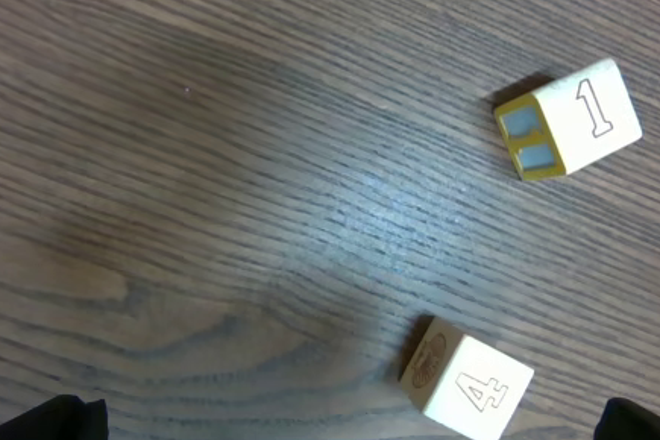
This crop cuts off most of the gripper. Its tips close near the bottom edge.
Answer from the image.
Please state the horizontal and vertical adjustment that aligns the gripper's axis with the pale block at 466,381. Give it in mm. right: 45mm, down: 38mm
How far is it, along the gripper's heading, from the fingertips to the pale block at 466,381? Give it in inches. roughly 2.2in
